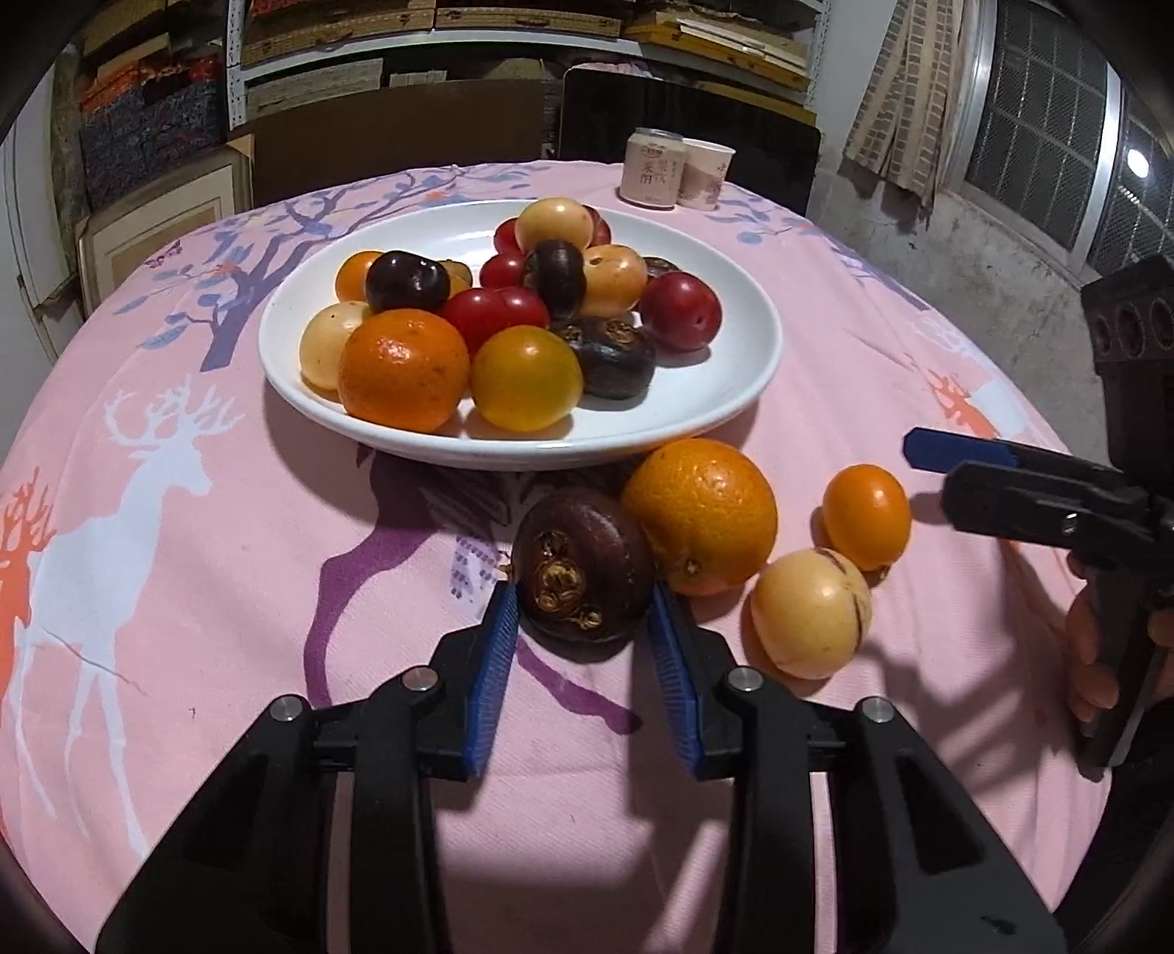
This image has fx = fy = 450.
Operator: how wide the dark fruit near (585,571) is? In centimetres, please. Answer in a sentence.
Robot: To grasp the dark fruit near (585,571), the gripper must open about 3.7 centimetres.
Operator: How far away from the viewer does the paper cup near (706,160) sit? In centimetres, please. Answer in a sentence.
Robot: The estimated depth of the paper cup near (706,160) from the camera is 39.8 centimetres.
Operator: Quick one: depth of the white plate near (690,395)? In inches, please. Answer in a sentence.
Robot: The white plate near (690,395) sits 7.4 inches from the camera.
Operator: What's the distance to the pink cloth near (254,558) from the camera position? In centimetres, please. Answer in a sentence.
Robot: Relative to the camera, the pink cloth near (254,558) sits at a depth of 12.4 centimetres.
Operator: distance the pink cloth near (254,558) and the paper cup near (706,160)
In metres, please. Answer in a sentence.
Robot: In the real scene, the pink cloth near (254,558) and the paper cup near (706,160) are separated by 0.540 metres, point to point.
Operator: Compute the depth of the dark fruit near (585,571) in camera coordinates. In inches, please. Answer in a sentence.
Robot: Looking through the camera, the dark fruit near (585,571) is about 4.3 inches away.
